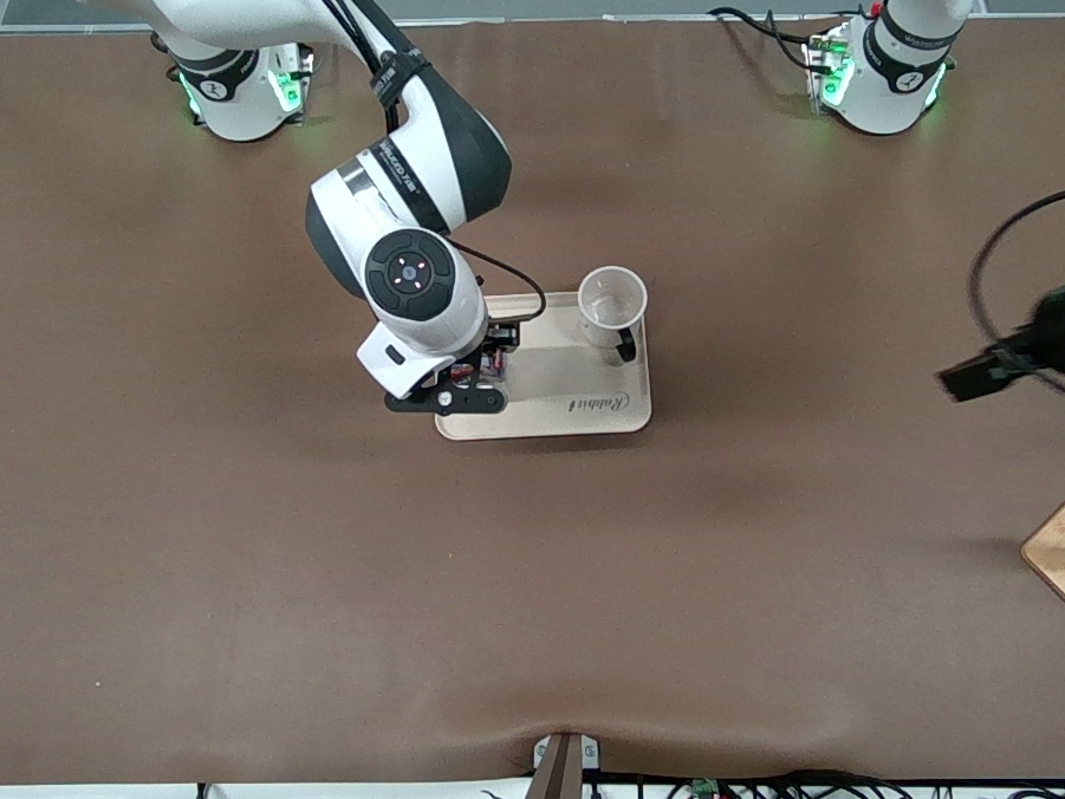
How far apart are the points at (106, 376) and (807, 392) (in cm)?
102.0
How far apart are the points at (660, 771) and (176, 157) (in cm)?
117.1
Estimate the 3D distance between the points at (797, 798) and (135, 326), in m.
1.115
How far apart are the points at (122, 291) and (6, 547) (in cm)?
39.5
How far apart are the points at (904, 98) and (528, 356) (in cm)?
70.0
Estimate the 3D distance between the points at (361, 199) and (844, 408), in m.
0.752
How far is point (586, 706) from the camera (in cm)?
96.0
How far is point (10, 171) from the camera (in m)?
1.278
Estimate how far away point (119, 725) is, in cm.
97.9
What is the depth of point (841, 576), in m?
1.024
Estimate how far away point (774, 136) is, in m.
1.271
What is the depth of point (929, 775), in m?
0.940
